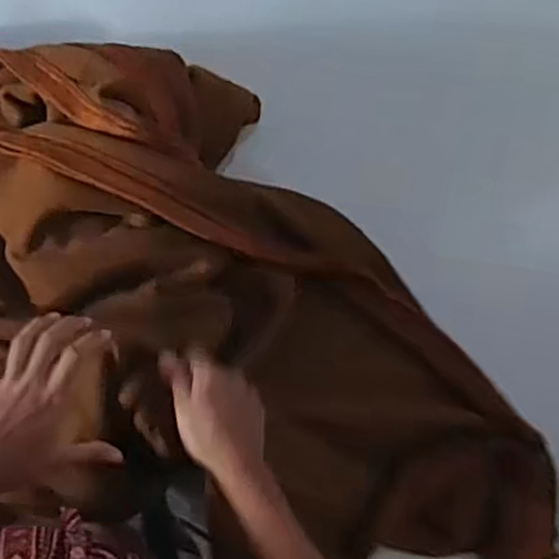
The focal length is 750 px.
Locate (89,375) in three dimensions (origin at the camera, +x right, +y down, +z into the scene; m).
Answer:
(-0.164, 0.083, 0.619)

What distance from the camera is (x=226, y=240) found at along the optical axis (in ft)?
2.47

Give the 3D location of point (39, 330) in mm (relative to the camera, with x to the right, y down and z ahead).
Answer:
(-188, 40, 558)

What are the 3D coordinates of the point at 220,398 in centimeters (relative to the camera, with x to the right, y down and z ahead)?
(-4.7, 9.1, 56.9)

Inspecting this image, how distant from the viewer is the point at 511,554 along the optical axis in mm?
820

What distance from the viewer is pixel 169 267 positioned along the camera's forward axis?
29.03 inches

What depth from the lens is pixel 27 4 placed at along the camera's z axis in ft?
2.90

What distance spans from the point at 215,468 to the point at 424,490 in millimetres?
335

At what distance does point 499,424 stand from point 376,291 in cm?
18.5

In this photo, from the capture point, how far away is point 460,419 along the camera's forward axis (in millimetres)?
824

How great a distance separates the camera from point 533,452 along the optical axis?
0.84m

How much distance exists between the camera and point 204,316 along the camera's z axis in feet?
2.29

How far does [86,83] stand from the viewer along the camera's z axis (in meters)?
0.71

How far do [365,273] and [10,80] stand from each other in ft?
1.43

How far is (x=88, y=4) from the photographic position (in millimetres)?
913
